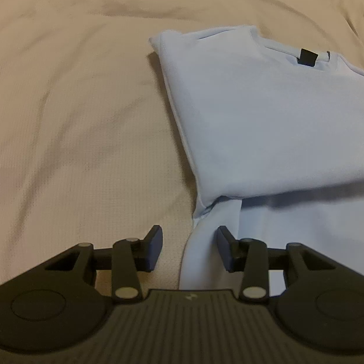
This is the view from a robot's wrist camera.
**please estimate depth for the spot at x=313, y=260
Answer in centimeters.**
Approx. 7.8 cm.

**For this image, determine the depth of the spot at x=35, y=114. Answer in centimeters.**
Approx. 18.9 cm.

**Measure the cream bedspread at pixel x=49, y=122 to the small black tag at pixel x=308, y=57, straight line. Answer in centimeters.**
Approx. 36.1 cm.

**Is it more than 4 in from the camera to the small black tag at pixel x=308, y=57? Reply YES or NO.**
YES.

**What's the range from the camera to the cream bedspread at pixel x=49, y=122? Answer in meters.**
Approx. 0.187 m.

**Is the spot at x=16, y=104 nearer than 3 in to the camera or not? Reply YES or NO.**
NO.

